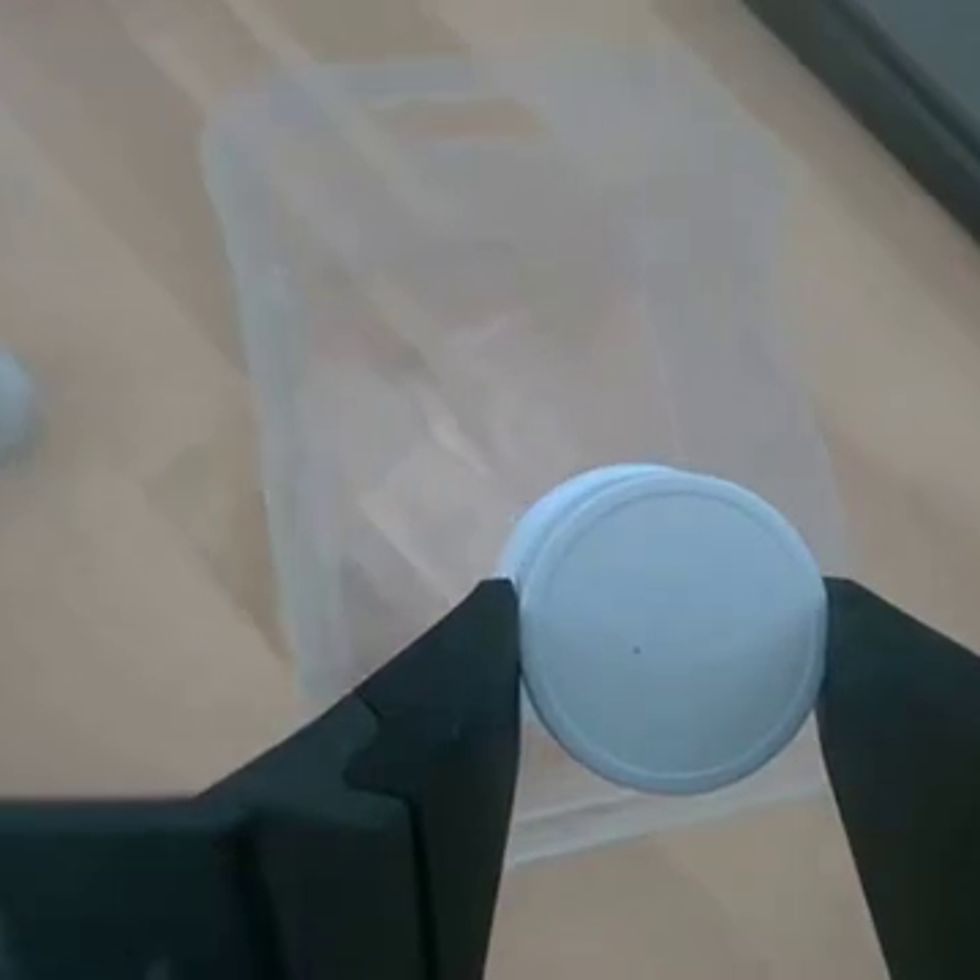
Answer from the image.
Q: Would you mind estimating how wide the white bottle cap located at (657, 567) is, in centimeters? Return JSON.
A: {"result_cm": 3.4}
